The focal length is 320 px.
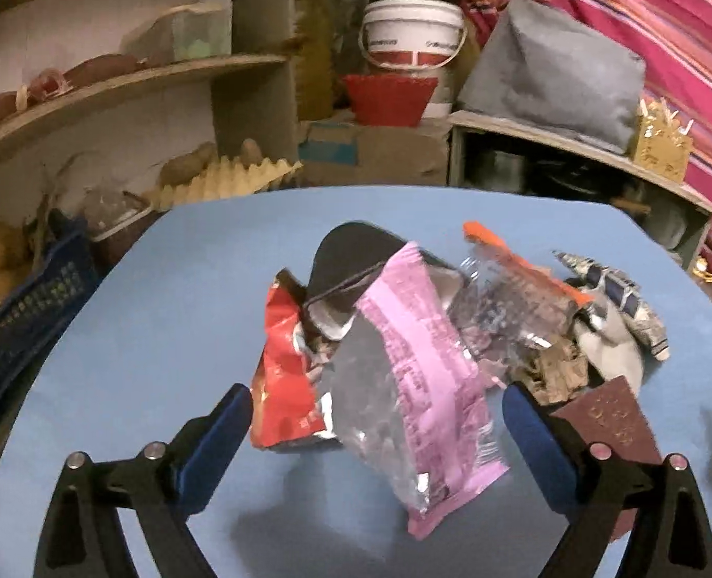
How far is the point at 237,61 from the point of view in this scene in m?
0.450

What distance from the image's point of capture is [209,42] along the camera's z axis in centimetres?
42.4

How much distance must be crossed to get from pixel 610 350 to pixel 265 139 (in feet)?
2.571

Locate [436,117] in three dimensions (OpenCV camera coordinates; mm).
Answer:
(217, -481, 785)

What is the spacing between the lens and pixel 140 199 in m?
0.445

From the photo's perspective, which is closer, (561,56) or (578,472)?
(578,472)

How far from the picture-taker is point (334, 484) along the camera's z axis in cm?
13.4

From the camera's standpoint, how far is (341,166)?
2.278 feet

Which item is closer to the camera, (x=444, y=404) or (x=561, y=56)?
(x=444, y=404)

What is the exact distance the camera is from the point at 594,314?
0.141 metres

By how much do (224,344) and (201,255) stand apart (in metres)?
0.134

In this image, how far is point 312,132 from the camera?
68.2 centimetres

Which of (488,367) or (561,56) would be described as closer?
(488,367)

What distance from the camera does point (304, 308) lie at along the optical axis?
6.17 inches

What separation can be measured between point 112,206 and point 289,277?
18.27 inches

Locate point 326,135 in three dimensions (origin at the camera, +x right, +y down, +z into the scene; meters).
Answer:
(-0.072, -0.352, 0.673)

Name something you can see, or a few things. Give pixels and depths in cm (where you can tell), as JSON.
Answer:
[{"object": "pink wrapper", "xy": [427, 388], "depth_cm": 9.8}, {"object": "red snack bag", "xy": [284, 367], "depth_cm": 14.6}, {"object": "pink striped cloth", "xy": [687, 29]}, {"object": "grey bag", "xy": [557, 65], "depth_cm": 51.4}, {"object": "dark red booklet", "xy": [609, 419], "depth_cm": 11.9}, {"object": "white bucket", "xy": [411, 29], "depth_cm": 64.8}]

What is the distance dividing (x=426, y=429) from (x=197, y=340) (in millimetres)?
180
